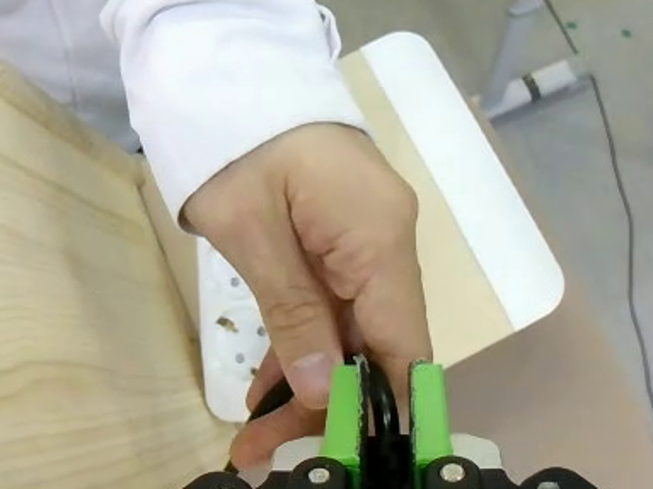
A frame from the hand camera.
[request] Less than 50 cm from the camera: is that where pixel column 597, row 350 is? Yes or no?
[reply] yes
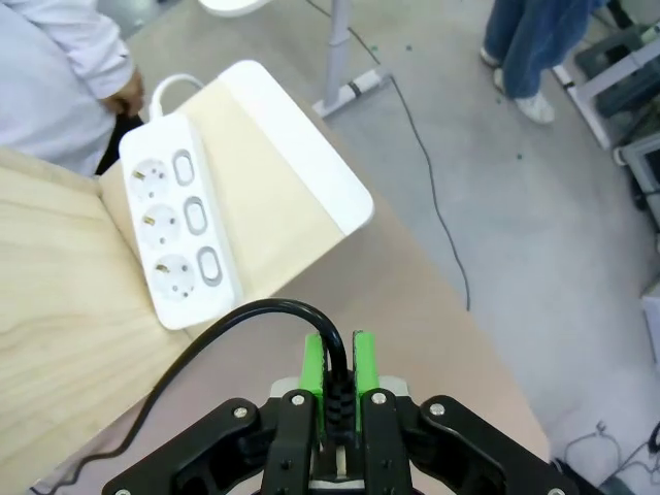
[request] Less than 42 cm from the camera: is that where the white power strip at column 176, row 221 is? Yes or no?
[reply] yes
